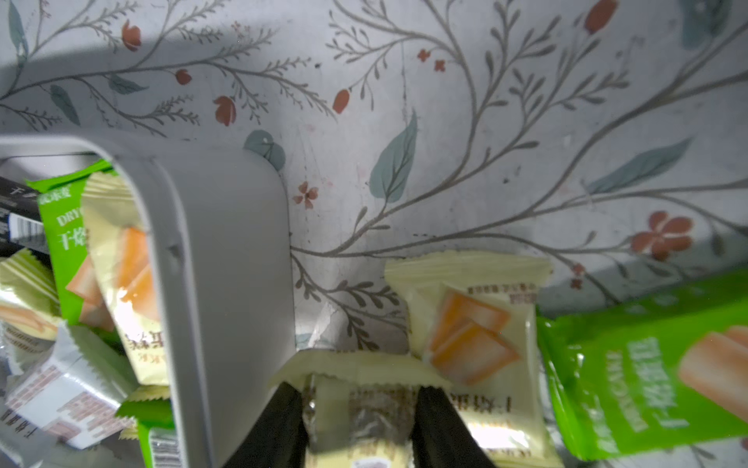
**Question:** One person says the pale yellow packet seen at (118,244) is left of the green packet seen at (648,363) in the camera view; another says right. Which word did the correct person use: left or right?
**Answer:** left

**Question:** If each object's y is its pixel distance from the top edge of the image, which is farther from zero, the pale yellow packet seen at (118,244) or the green packet seen at (648,363)?
**Answer:** the green packet

**Question:** With x counting up from the image's left edge, would assigning the pale yellow packet seen at (118,244)'s x to the green packet seen at (648,363) by mistake give an x that is too small or too large?
**Answer:** too small

**Question:** Which of the pale yellow packet seen at (118,244) or the green packet seen at (648,363) survives longer if the picture is cropped downward from its top?
**Answer:** the green packet

